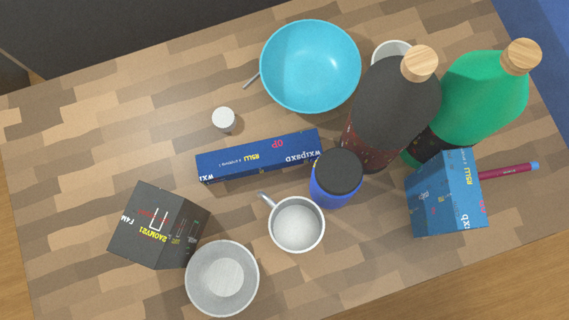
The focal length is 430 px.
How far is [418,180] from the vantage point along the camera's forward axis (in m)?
0.596

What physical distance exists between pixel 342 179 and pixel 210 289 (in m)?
0.272

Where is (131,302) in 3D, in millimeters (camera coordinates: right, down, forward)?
(-228, 213, 645)

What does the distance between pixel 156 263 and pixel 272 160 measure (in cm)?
23.0

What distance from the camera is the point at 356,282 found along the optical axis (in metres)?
0.643

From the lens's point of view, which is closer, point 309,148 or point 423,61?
point 423,61

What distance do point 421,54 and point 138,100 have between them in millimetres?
493

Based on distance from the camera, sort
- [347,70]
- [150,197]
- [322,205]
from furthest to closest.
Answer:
[347,70], [322,205], [150,197]

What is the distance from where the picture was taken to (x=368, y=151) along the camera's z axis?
552mm

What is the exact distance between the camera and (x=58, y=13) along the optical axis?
0.805 m

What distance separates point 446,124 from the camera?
19.44 inches

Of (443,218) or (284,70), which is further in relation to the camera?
(284,70)

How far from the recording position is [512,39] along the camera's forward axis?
955mm

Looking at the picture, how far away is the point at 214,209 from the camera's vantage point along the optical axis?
2.208 ft

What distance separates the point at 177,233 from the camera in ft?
1.759

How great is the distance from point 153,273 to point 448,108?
47.7 centimetres

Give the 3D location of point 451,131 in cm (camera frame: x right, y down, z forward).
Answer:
(19.3, -3.3, 49.7)
